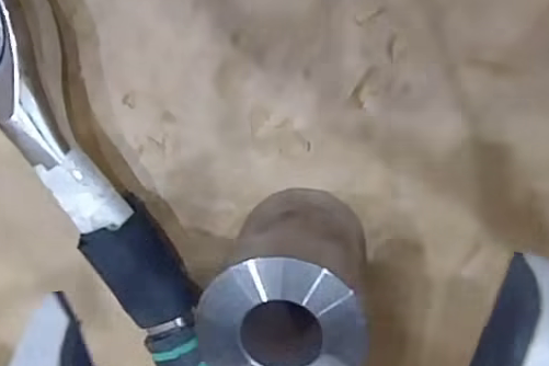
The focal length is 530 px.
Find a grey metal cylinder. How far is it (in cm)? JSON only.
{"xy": [279, 322], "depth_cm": 12.6}
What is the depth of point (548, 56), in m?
0.14
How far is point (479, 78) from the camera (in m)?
0.14
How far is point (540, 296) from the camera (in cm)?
9.0
